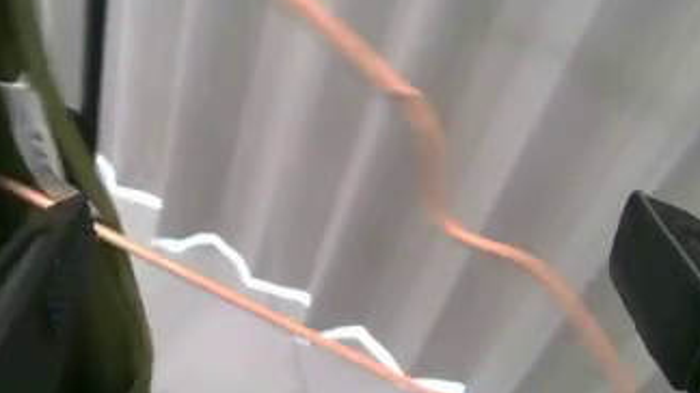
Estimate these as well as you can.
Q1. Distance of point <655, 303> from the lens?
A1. about 175 millimeters

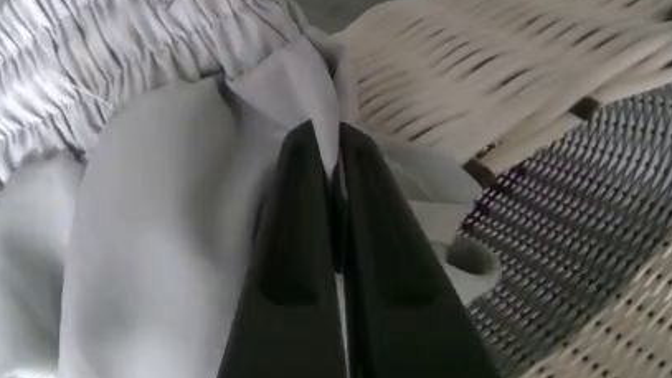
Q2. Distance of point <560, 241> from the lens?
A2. about 502 millimeters

